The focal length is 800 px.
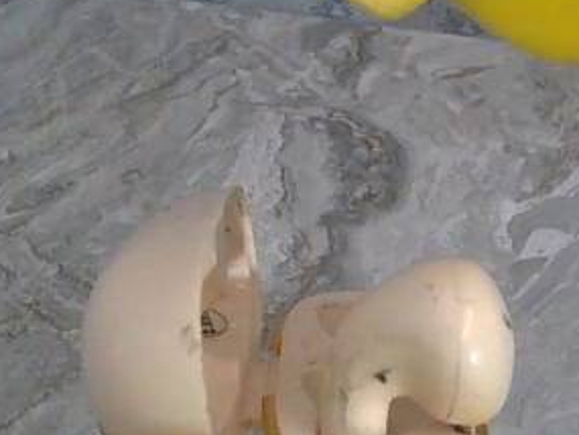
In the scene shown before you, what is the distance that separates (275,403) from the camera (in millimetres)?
78

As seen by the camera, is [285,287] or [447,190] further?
[447,190]

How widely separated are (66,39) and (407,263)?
34.4 centimetres

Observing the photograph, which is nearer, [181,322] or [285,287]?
[181,322]

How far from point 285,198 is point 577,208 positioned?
6.42 inches

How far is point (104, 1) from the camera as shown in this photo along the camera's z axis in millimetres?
664

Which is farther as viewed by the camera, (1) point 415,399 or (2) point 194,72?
(2) point 194,72

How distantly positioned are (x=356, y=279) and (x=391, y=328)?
1.073ft

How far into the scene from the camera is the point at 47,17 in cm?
64.2

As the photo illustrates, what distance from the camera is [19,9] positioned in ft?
2.155

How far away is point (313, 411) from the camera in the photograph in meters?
0.076

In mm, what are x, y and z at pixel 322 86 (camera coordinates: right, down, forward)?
(23, -89, 545)

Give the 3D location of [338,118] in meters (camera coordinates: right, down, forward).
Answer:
(0.032, -0.063, 0.512)

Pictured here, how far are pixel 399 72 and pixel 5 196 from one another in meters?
0.271

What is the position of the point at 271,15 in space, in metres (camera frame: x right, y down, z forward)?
(-0.013, -0.159, 0.634)

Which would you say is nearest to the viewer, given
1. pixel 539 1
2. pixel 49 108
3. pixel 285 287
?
pixel 539 1

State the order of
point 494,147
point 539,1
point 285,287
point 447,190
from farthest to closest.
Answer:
point 494,147, point 447,190, point 285,287, point 539,1

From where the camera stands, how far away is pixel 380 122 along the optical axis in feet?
1.665

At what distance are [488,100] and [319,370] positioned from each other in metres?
0.476

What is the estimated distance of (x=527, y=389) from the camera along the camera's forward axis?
33.6 cm

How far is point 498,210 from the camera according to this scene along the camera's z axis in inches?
17.04

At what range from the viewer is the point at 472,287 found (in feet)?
0.225

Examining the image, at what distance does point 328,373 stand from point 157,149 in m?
0.430
